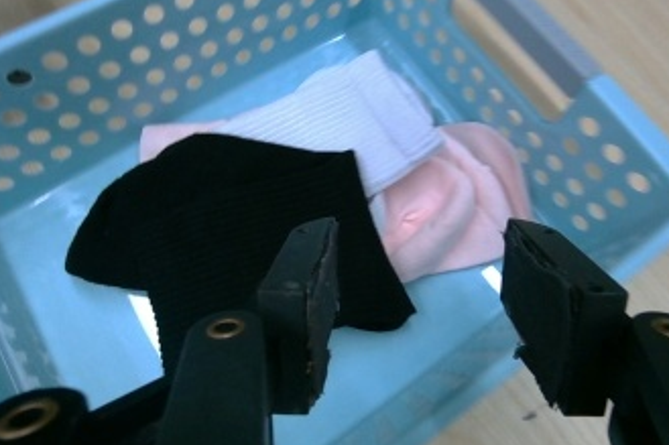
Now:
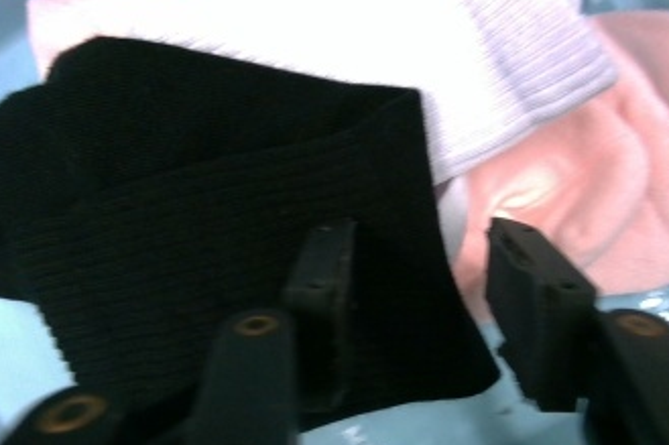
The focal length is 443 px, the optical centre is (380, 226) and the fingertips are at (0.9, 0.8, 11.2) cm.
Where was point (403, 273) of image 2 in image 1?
[352, 239]
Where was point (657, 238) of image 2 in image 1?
[490, 227]
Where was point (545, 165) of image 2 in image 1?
[426, 196]
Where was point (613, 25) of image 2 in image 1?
[449, 130]
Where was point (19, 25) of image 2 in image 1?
[133, 140]
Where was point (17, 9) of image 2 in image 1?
[138, 130]
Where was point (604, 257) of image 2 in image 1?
[464, 240]
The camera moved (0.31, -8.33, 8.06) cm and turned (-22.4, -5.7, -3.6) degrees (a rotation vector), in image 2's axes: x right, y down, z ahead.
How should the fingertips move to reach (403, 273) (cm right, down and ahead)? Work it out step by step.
Same point in image 1: (352, 239)
Lens distortion: small
Corrected for the turn = (352, 239) rotated by (22.4, 5.7, 3.6) degrees = (401, 58)
Shift in y = 58 - 273 = -215 px
Pixels from centre = 58 - 226 = -168 px
Depth = (focal length · move down - pixels from centre · move ahead) / shift = (443 · (-8.33) - (-168) · 8.06) / (-215) = (-3690.19 - (-1354.08)) / (-215) = -2336.11 / (-215) = 10.9 cm
Right of the camera = (x - centre x) · depth / focal length = (403 - 380) · 10.9 / 443 = 0.6 cm
Down from the camera = (y - centre y) · depth / focal length = (273 - 226) · 10.9 / 443 = 1.2 cm
Offset = (right, down, depth) - fingertips = (0.6, 1.2, 10.9) - (0.9, 0.8, 11.2) = (-0.3, 0.4, -0.3) cm
Between the fingers? yes
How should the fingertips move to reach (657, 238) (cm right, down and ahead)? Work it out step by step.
Same point in image 1: (490, 227)
Lens distortion: small
Corrected for the turn = (490, 227) rotated by (22.4, 5.7, 3.6) degrees = (555, 51)
Shift in y = 51 - 238 = -187 px
Pixels from centre = 51 - 226 = -175 px
Depth = (focal length · move down - pixels from centre · move ahead) / shift = (443 · (-8.33) - (-175) · 8.06) / (-187) = (-3690.19 - (-1410.5)) / (-187) = -2279.69 / (-187) = 12.2 cm
Right of the camera = (x - centre x) · depth / focal length = (657 - 380) · 12.2 / 443 = 7.6 cm
Down from the camera = (y - centre y) · depth / focal length = (238 - 226) · 12.2 / 443 = 0.3 cm
Offset = (right, down, depth) - fingertips = (7.6, 0.3, 12.2) - (0.9, 0.8, 11.2) = (6.7, -0.5, 1.0) cm
Between the fingers? no
